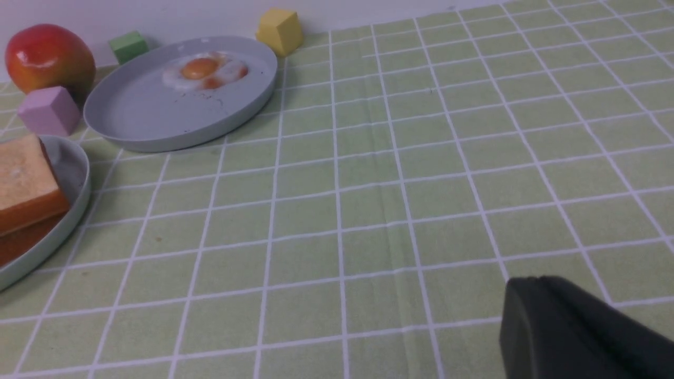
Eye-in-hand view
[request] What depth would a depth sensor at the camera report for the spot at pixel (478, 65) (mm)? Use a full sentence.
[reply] The distance between the lens and the spot at pixel (478, 65) is 450 millimetres.
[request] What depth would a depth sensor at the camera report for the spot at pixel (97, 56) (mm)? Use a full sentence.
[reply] The distance between the lens and the spot at pixel (97, 56) is 562 millimetres.
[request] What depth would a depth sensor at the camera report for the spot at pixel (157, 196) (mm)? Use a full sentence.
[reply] The distance between the lens and the spot at pixel (157, 196) is 375 millimetres.
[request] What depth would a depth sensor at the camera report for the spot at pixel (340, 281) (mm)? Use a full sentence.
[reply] The distance between the lens and the spot at pixel (340, 281) is 292 millimetres.
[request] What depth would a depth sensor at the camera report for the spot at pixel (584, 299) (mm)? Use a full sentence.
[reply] The distance between the lens and the spot at pixel (584, 299) is 97 millimetres.
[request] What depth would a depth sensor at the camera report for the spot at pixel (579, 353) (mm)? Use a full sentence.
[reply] The distance between the lens and the spot at pixel (579, 353) is 85 millimetres.
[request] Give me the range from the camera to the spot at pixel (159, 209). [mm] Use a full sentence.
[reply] The distance between the camera and the spot at pixel (159, 209) comes out to 363 millimetres.
